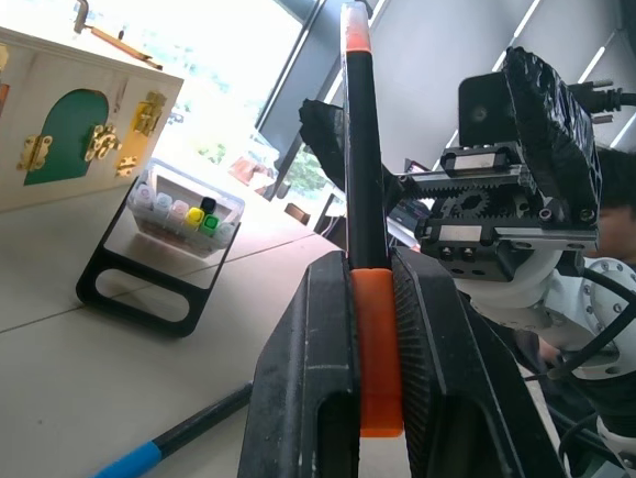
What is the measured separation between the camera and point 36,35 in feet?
0.850

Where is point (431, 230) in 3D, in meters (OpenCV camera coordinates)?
(0.051, -0.004, 0.194)

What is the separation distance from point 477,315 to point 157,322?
0.251 meters

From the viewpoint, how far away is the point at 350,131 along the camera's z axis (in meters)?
0.109

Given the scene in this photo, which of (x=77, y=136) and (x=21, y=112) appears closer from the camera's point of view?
(x=21, y=112)

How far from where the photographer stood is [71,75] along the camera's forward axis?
0.302 meters

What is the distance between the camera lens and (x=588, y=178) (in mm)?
135

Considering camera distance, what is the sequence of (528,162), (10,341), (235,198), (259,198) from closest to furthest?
(528,162), (10,341), (235,198), (259,198)

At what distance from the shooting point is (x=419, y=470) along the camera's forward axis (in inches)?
2.62

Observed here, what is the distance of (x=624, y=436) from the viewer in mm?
262

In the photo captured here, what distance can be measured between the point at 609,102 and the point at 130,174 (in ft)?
1.391

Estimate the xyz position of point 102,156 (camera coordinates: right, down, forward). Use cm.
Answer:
(-19.1, -7.3, 38.5)

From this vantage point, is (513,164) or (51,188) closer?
(513,164)

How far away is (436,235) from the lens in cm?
19.1

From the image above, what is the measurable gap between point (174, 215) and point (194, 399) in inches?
4.38

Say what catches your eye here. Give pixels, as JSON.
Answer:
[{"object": "pen holder", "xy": [170, 245]}]

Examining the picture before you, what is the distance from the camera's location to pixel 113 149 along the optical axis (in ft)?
1.313

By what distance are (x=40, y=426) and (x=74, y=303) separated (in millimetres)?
97
